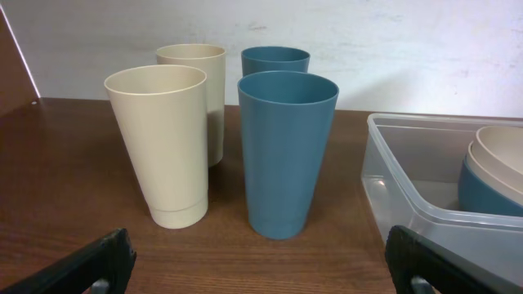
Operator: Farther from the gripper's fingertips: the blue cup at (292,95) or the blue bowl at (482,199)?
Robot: blue bowl
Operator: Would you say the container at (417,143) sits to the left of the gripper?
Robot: No.
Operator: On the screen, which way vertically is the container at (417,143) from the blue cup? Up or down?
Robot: down
